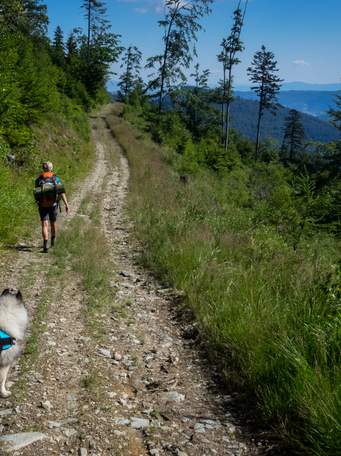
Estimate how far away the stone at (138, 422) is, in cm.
347.1
